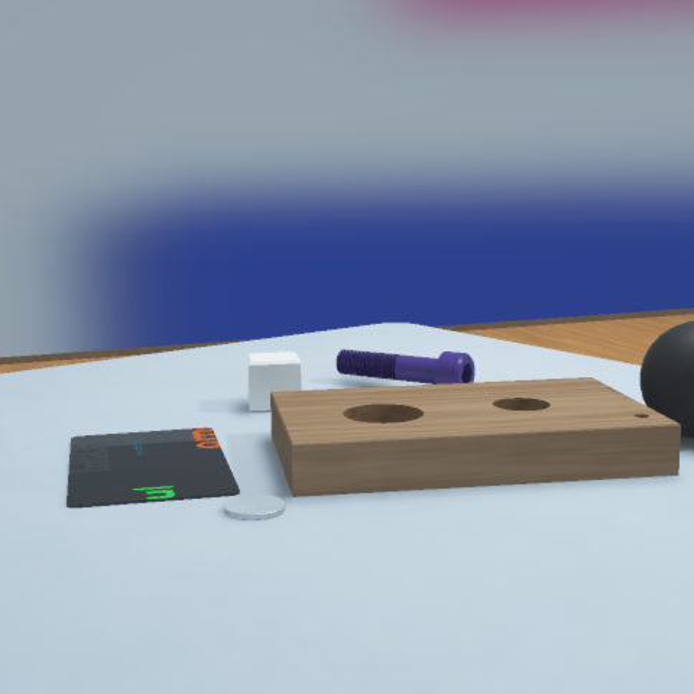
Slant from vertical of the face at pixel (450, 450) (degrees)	0
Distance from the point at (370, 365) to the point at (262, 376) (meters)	0.066
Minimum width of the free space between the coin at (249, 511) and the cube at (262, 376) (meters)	0.114
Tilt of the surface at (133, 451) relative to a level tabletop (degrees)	0
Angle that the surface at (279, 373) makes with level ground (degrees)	90
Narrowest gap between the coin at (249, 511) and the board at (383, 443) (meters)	0.007
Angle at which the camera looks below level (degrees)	10
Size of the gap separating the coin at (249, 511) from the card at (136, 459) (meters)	0.007
